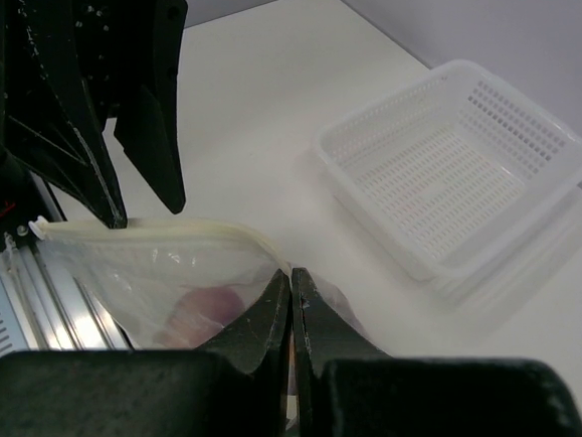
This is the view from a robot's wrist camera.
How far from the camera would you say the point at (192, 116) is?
26.1 in.
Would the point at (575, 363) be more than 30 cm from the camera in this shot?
Yes.
